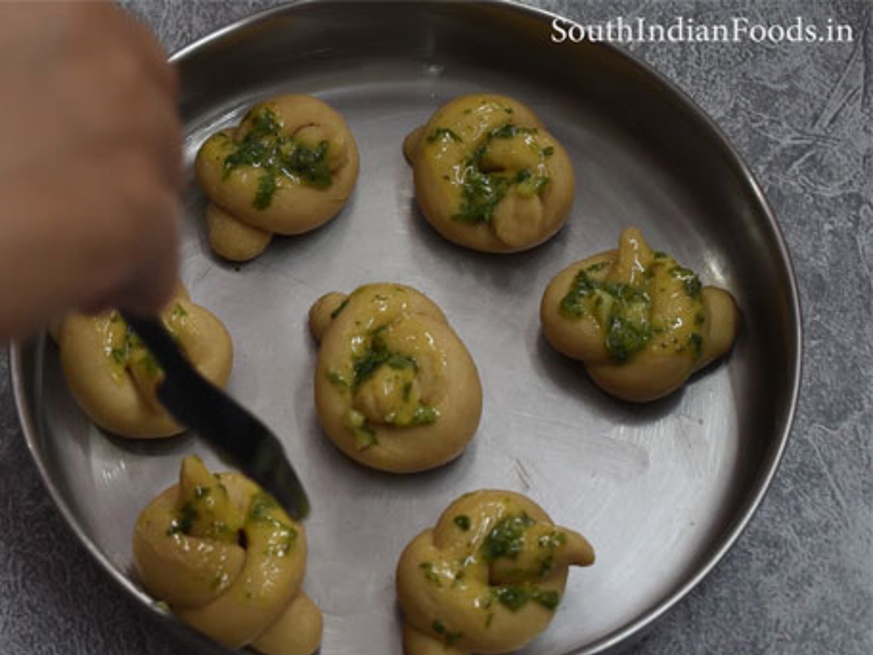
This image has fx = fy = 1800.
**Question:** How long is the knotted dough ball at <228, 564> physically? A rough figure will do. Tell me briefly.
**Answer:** I'd put the knotted dough ball at <228, 564> at 6 cm.

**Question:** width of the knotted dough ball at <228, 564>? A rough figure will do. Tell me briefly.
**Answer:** It's about 4 cm across.

